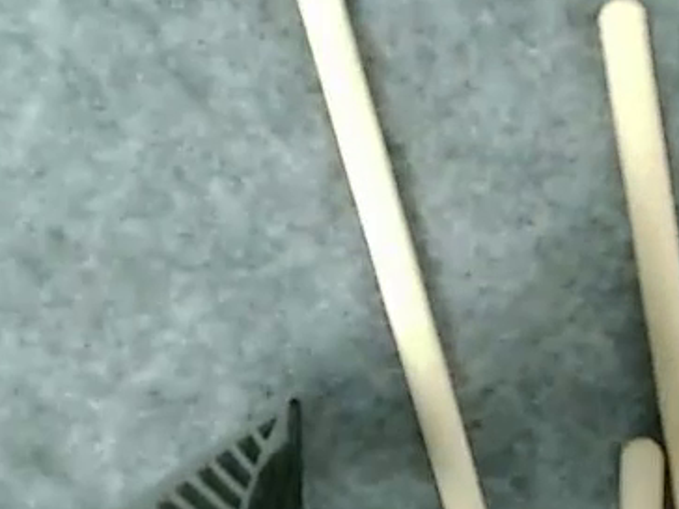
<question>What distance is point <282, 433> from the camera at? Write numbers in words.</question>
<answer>Twelve centimetres.</answer>
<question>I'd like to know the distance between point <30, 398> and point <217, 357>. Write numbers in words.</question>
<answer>Three centimetres.</answer>
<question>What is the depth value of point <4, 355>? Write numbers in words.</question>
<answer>Fourteen centimetres.</answer>
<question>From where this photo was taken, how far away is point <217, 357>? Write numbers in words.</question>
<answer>Fourteen centimetres.</answer>
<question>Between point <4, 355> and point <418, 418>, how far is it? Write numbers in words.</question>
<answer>Seven centimetres.</answer>
